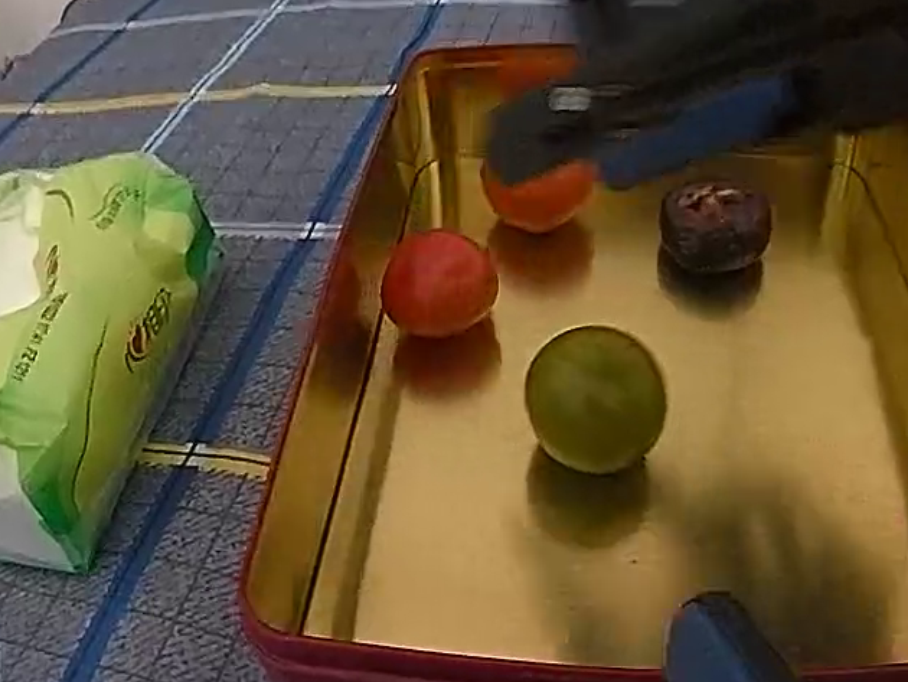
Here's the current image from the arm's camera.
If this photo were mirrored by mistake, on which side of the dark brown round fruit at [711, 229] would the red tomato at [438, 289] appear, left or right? right
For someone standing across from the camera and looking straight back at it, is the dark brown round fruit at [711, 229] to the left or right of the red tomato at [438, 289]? left
